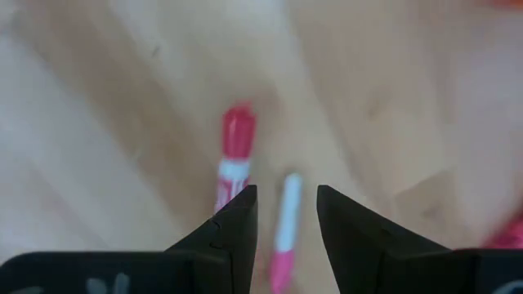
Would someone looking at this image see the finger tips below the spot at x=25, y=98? Yes.
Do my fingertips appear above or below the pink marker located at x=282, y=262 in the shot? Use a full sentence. In the shot, the fingertips are above the pink marker located at x=282, y=262.
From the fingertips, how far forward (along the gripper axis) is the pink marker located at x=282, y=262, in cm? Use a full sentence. The approach depth from the fingertips to the pink marker located at x=282, y=262 is about 4.5 cm.
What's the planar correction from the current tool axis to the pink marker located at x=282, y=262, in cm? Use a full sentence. It's 0.3 cm to the right and 8.0 cm down in the gripper's frame.
